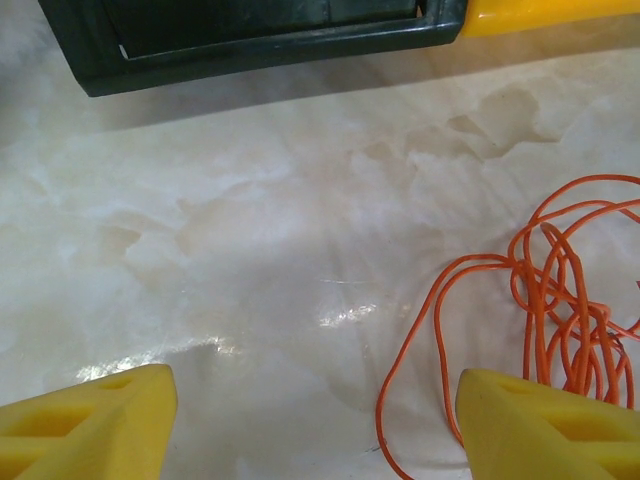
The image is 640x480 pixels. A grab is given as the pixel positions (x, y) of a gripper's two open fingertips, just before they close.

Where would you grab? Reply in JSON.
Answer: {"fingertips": [[483, 323], [620, 307]]}

